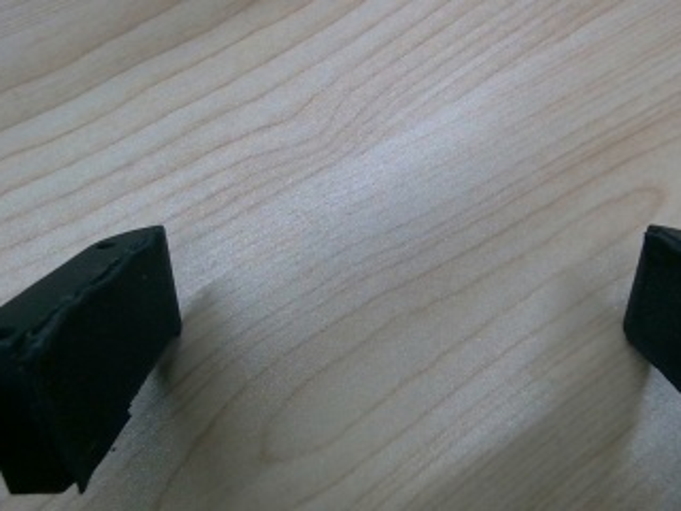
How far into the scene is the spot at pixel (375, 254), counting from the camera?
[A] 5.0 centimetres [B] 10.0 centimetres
B
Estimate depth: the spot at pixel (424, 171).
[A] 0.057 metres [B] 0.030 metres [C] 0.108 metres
C
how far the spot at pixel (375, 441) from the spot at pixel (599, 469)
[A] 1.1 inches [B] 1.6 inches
B
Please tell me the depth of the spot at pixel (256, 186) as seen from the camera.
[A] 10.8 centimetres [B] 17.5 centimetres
A
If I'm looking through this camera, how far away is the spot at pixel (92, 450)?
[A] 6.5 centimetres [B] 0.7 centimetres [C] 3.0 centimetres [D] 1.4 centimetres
A
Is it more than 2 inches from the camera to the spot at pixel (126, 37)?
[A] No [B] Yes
B
